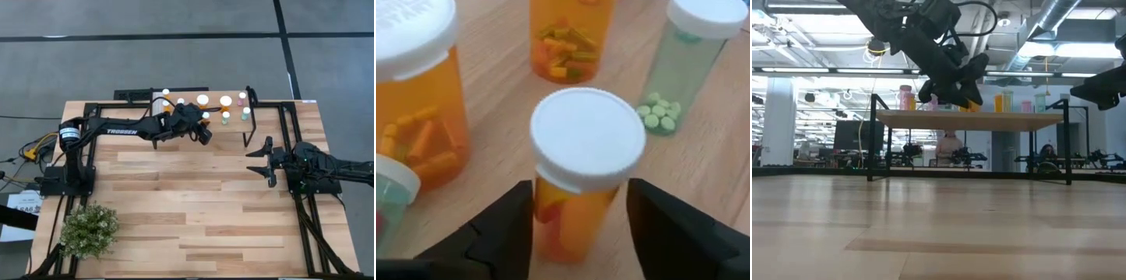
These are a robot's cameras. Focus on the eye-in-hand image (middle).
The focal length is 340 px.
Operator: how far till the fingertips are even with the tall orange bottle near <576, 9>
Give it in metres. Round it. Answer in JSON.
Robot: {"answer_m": 0.05}
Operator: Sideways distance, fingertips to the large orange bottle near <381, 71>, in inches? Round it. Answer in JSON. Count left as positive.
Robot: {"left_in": 2}
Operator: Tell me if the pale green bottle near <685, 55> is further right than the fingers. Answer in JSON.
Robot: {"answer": true}
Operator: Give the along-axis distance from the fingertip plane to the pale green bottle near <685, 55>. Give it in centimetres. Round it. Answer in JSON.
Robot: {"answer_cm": 3}
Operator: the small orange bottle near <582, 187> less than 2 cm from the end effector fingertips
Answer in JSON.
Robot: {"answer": false}
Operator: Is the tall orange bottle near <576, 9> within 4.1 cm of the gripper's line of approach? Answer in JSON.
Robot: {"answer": false}
